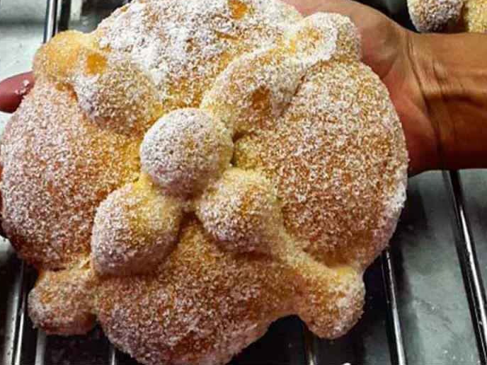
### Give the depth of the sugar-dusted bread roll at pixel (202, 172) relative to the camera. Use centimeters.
Approx. 45.8 centimeters

